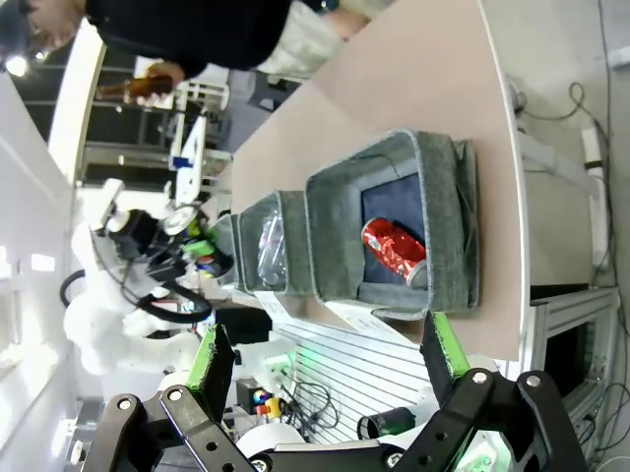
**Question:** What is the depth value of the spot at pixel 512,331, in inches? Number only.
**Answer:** 14.4

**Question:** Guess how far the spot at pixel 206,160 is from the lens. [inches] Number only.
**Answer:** 89.6

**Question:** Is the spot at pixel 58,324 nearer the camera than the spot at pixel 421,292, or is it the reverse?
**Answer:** spot at pixel 421,292

